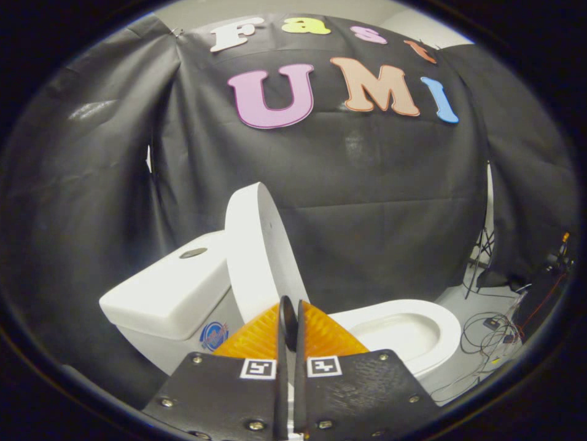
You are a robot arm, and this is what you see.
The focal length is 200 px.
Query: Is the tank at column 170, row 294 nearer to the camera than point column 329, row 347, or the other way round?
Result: Point column 329, row 347.
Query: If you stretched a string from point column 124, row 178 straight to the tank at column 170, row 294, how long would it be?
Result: 52.3 centimeters.
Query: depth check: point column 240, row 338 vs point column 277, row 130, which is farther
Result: Point column 277, row 130.
